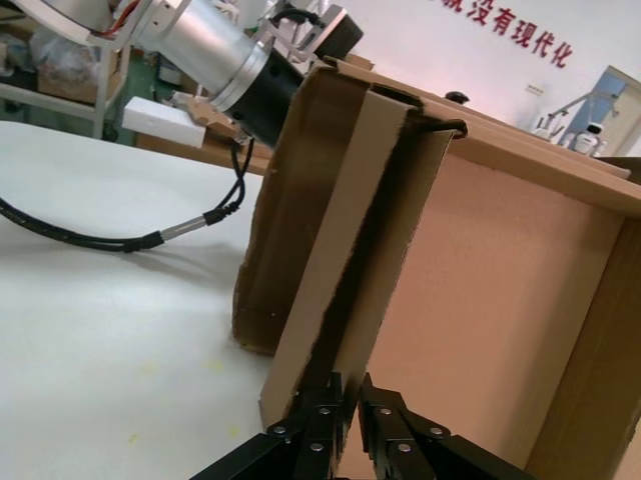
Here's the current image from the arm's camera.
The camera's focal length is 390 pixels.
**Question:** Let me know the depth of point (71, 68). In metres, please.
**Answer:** 1.346 metres

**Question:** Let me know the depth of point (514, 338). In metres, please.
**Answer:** 0.244 metres

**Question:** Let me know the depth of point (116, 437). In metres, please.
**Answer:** 0.242 metres

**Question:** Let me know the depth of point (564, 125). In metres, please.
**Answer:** 5.382 metres

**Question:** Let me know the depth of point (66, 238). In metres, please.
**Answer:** 0.374 metres

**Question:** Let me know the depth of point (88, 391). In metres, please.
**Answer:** 0.260 metres

